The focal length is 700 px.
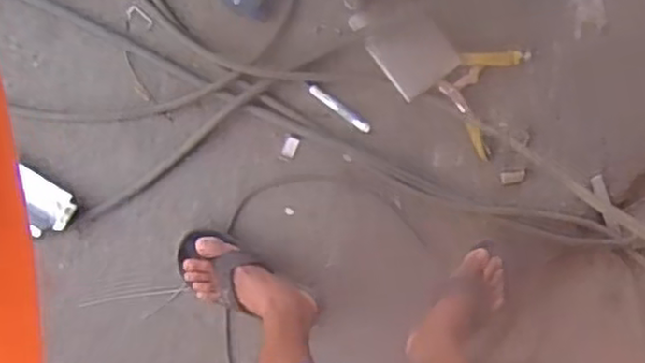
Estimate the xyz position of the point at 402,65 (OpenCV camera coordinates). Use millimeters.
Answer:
(124, -176, 1073)

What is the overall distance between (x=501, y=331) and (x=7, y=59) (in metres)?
0.882

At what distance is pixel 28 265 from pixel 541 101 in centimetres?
92.4

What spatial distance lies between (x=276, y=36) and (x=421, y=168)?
0.304 meters

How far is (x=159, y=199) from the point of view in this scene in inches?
45.09

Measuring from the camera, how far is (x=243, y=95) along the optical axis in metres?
1.113

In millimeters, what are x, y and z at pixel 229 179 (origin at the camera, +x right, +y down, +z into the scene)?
(-142, -3, 1129)

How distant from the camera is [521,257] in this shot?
1.122 metres

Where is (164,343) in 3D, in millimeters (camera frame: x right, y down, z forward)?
(-249, 262, 1160)

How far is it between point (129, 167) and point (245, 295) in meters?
0.275

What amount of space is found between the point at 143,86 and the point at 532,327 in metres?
0.740

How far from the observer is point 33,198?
1.115 metres

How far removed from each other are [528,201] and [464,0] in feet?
1.088

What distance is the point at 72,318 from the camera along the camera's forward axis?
1.154 m

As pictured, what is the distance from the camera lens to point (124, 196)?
114.9 cm

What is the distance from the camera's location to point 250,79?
1111mm

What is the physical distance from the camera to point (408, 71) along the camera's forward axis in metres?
1.074

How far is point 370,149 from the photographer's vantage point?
1105mm
